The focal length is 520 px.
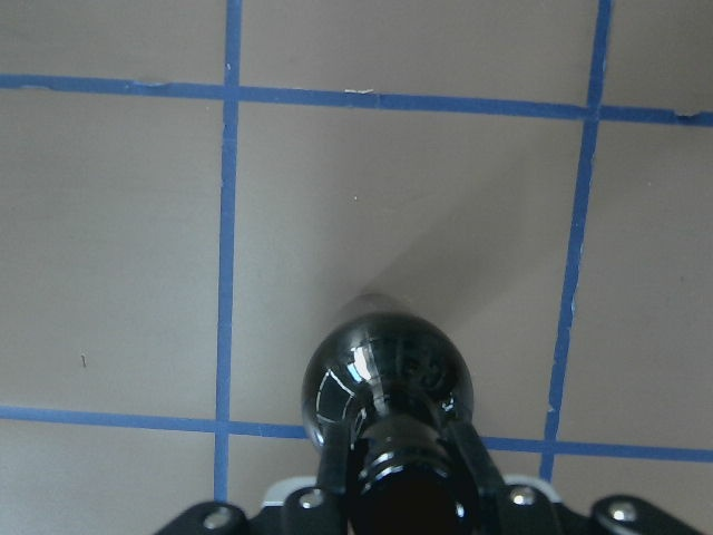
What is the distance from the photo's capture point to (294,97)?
1.134ft

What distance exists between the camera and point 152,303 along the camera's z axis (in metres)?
0.37

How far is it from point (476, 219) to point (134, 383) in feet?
0.90

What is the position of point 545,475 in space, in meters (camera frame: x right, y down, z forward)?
(0.137, 0.155, 0.382)

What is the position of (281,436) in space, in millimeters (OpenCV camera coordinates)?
(-60, 126, 382)

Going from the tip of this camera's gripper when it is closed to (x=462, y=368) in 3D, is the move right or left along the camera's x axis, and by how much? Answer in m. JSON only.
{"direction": "right", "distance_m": 0.031}

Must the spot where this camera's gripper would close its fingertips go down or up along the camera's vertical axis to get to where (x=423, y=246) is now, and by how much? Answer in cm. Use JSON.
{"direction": "up", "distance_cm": 7.2}

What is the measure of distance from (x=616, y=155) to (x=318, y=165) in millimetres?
202

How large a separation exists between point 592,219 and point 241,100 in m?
0.25

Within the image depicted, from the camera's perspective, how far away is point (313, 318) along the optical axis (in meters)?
0.37

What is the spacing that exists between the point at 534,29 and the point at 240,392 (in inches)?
12.67

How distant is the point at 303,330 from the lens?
370 mm

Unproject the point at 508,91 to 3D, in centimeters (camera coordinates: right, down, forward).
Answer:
(9.8, -11.6, 34.2)

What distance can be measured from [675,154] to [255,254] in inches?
11.57

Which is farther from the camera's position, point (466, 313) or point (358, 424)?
point (466, 313)

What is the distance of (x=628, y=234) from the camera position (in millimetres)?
355

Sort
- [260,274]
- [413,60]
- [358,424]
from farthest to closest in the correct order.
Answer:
[260,274]
[413,60]
[358,424]

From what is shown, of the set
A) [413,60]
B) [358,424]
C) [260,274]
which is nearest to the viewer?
[358,424]

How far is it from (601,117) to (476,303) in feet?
0.49

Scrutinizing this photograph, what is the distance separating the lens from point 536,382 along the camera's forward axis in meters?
0.37

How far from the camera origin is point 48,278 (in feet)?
1.21

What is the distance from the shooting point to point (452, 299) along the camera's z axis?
36.4cm

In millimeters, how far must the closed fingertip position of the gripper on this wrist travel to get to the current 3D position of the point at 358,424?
25

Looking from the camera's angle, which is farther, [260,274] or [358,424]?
[260,274]

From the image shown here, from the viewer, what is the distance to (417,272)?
0.36 m

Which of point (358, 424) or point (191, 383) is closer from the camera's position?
point (358, 424)

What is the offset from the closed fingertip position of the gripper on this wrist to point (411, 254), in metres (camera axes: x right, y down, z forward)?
(0.023, -0.067, 0.199)
